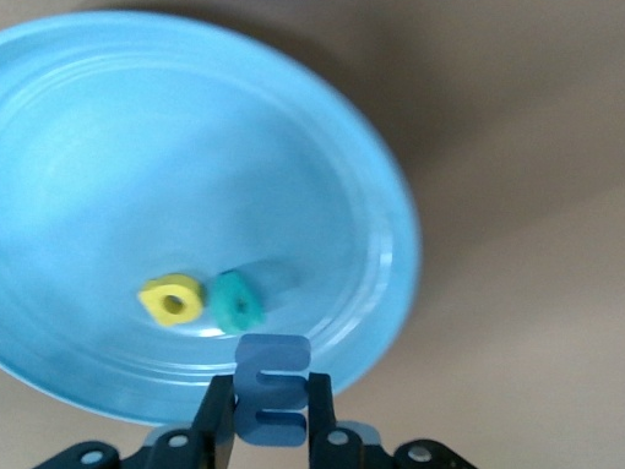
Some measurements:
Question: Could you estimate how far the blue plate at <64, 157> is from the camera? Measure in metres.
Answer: 0.176 metres

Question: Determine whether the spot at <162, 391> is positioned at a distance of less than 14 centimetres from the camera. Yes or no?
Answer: no

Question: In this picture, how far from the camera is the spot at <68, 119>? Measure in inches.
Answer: 6.6 inches

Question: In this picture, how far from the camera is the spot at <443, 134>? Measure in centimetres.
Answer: 17.9 centimetres

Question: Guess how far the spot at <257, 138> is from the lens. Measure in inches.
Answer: 6.8 inches

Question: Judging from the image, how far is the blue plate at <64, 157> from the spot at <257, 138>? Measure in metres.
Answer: 0.074 metres

